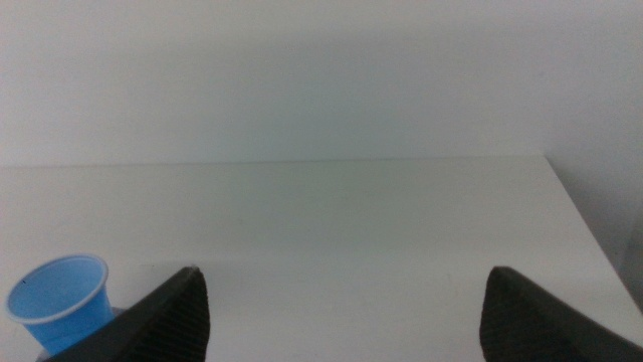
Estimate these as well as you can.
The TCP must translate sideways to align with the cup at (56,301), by 22.3 centimeters left.
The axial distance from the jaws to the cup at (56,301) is 21.4 centimeters.
